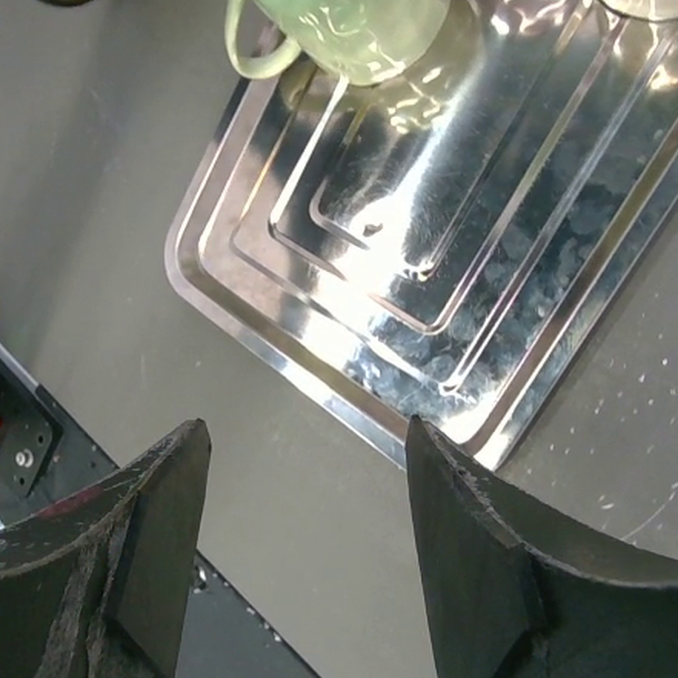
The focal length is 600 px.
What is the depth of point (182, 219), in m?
0.400
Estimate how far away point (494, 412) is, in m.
0.300
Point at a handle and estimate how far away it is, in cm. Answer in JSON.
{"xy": [255, 68], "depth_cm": 36.2}
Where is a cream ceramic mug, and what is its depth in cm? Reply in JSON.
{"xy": [365, 29], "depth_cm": 29.8}
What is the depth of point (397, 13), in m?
0.296
